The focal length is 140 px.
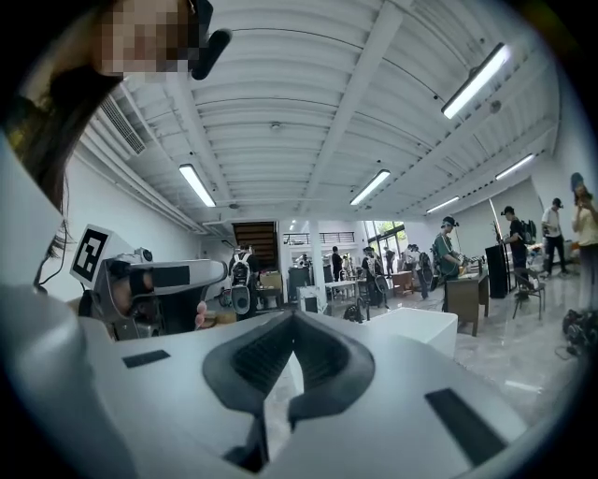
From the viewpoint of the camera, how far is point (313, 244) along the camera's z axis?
144.12 inches

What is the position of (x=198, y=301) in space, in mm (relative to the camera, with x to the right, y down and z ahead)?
(-121, 75, 148)

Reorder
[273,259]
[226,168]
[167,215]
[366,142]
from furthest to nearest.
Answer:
[273,259] > [167,215] > [226,168] > [366,142]

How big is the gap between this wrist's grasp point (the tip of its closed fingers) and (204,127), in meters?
2.116

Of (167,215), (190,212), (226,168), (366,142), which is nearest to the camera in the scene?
(366,142)

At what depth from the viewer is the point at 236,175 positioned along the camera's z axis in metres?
2.210

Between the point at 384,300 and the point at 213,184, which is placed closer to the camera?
the point at 213,184

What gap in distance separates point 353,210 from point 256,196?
288.5 cm

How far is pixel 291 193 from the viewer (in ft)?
9.770

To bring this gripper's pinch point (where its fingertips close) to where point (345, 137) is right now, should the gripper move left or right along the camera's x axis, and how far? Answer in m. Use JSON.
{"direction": "right", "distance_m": 0.691}

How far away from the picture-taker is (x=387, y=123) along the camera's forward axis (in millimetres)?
1315

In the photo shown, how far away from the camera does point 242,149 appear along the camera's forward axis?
1696 millimetres

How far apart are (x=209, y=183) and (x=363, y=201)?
3.596 metres

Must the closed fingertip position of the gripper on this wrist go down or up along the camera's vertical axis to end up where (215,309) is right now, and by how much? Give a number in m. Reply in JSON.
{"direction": "down", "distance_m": 1.798}

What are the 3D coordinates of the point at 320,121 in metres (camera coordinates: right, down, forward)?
(0.307, -1.464, 1.386)

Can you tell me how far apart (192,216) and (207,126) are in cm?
262.4

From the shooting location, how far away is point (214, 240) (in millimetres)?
4523

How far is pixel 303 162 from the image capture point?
208.6 centimetres

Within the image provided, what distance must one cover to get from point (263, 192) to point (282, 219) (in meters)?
1.010

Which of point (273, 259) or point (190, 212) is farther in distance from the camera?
point (273, 259)

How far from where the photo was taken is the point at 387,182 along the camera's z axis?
2.660 meters

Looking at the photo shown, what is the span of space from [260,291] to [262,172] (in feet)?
7.540

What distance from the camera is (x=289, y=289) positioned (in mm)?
3648

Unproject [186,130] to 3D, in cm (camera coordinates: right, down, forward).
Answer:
(-131.5, -134.3, 116.9)

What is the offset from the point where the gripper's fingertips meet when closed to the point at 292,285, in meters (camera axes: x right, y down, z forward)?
(-0.064, 1.105, 3.515)

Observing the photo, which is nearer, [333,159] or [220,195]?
[333,159]

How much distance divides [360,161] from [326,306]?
318.6 cm
